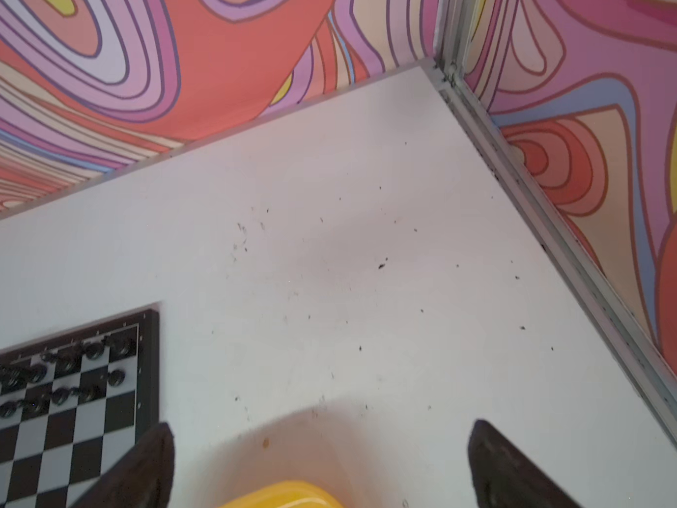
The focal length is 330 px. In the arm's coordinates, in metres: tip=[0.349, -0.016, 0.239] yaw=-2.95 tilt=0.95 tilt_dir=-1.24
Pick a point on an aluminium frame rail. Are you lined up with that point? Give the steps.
Aluminium frame rail: at (572, 242)
Spot straight below the gripper: (364, 433)
Offset right in the image ≈ 0.241 m
Offset up in the image ≈ 0.174 m
Image right, in the arm's axes = (cos(yaw), sin(yaw)) = (cos(-2.95), sin(-2.95)) = (-0.982, -0.190)
Image up, in the arm's axes = (-sin(yaw), cos(yaw)) = (0.190, -0.982)
Move = offset right × image right + offset up × image up = 0.241 × (-0.982, -0.190) + 0.174 × (0.190, -0.982) = (-0.204, -0.217) m
New position = tip + move = (0.349, -0.016) + (-0.204, -0.217) = (0.145, -0.233) m
Distance to move = √((-0.204)² + (-0.217)²) = 0.298 m
Lined up (within 0.02 m)? 0.298 ≥ 0.02, so no
